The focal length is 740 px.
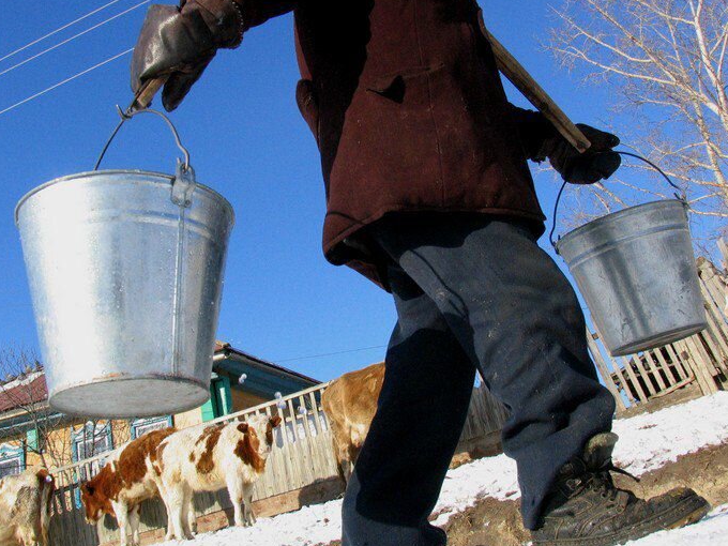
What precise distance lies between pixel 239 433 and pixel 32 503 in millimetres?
3738

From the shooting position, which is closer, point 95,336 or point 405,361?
point 95,336

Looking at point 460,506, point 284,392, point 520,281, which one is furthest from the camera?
point 284,392

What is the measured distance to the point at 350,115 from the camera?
201cm

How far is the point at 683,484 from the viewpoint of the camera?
3.86 meters

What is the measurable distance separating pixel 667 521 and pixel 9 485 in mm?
11351

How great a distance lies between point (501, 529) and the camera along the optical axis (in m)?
4.16

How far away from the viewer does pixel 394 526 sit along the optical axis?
81.6 inches

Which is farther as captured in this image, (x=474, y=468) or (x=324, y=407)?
(x=324, y=407)

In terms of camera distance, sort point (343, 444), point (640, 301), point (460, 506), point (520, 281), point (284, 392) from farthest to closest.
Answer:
point (284, 392)
point (343, 444)
point (460, 506)
point (640, 301)
point (520, 281)

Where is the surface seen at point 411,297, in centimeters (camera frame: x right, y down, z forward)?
(14, 7, 222)

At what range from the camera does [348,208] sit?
1.93 m

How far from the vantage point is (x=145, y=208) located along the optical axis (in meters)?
1.90

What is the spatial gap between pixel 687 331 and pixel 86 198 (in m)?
2.57

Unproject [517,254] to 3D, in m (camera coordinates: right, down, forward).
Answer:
(0.38, -0.05, 1.85)

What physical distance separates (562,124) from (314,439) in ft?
28.6

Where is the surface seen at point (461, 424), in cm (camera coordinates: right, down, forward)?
(29, 45, 222)

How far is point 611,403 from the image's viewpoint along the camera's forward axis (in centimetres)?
178

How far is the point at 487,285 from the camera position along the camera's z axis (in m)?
1.81

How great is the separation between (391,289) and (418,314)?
0.45ft

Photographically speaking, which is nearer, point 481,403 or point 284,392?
point 481,403

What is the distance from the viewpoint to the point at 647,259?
10.4ft

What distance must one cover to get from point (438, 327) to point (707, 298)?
8.22 metres
